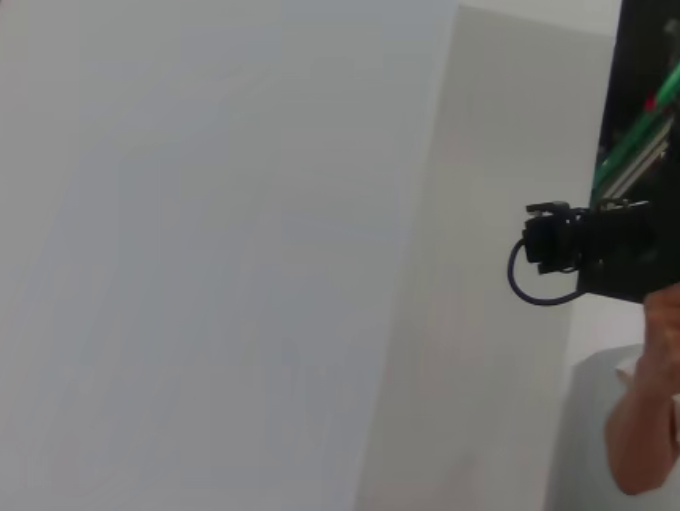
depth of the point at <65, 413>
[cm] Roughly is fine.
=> About 75 centimeters.
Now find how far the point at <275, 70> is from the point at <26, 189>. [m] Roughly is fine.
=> Around 0.23 meters.
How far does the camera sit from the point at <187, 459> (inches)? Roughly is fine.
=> Maybe 30 inches.
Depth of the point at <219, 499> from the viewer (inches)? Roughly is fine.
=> Maybe 29 inches.
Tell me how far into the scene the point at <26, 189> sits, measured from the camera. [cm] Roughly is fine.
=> Roughly 79 centimeters.
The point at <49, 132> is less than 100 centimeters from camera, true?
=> yep
